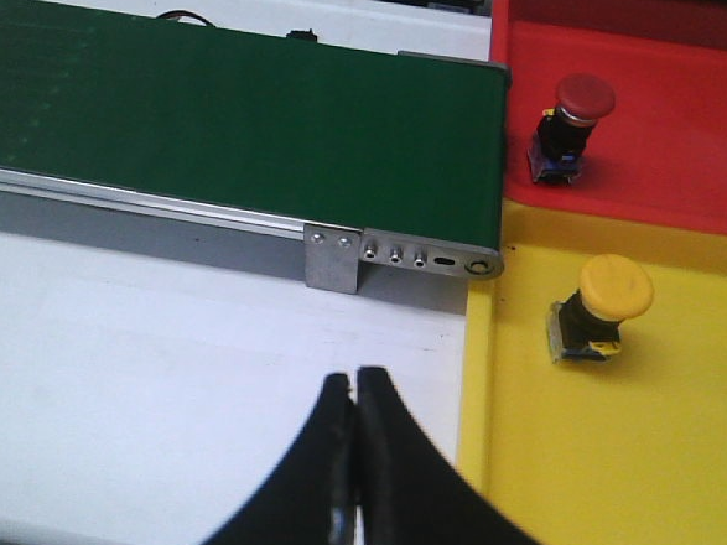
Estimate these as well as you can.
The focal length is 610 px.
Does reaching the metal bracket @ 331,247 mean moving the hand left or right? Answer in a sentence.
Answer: Measured against the claw, the metal bracket @ 331,247 lies left.
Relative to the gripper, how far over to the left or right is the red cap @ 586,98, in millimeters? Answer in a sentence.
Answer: Measured left/right from the fingertips, the red cap @ 586,98 sits 145mm right.
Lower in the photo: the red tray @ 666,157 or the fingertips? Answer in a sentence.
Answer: The fingertips are lower in the photo.
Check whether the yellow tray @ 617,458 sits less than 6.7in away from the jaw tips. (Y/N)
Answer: N
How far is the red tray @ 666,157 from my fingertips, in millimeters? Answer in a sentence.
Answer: From the end effector fingertips to the red tray @ 666,157 it is 440mm.
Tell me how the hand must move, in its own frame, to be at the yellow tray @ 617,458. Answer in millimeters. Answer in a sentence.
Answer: The fingertips will meet the yellow tray @ 617,458 after a gripper-frame move of 146mm right, 159mm down and 186mm forward.
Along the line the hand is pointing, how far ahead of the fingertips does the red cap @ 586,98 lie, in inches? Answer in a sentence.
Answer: The remaining forward travel before the fingers are even with the red cap @ 586,98 is 12.0in.
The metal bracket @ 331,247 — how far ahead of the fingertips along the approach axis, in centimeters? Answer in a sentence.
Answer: The fingertips would draw even with the metal bracket @ 331,247 after a forward move of 23.6cm.
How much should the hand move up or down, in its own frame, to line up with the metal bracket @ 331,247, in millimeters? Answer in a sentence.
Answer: For the arm to point straight at the metal bracket @ 331,247, its up/down shift in the tool frame is 51mm down.
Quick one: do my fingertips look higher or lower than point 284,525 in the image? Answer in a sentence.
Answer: The fingertips are higher in the image.
